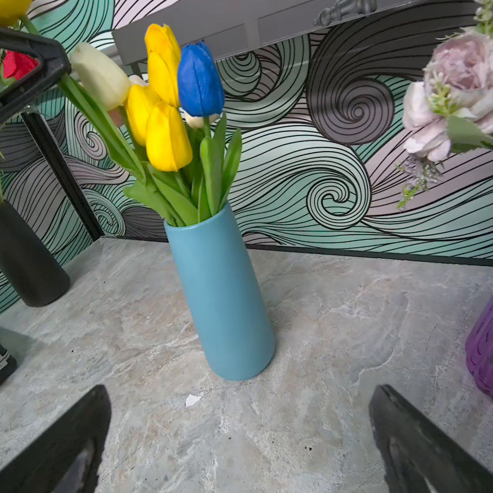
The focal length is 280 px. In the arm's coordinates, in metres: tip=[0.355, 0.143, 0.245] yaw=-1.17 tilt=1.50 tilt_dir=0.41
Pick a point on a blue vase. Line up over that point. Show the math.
Blue vase: at (219, 299)
Where the gripper would land: below the picture
Offset right in the picture ~ -0.040 m
Offset up in the picture ~ 0.166 m
Picture right, in the arm's axes = (cos(yaw), sin(yaw)) = (cos(-1.17), sin(-1.17)) = (0.390, -0.921)
Picture up, in the arm's axes = (-sin(yaw), cos(yaw)) = (0.921, 0.390)
Move = offset right * picture right + offset up * picture up = -0.040 * (0.390, -0.921) + 0.166 * (0.921, 0.390) = (0.137, 0.102) m
Target = tip + move = (0.355, 0.143) + (0.137, 0.102) = (0.492, 0.245) m
Distance to move = sqrt(0.137**2 + 0.102**2) = 0.171 m
Lined up to begin with (within 0.02 m)? 0.171 >= 0.02, so no
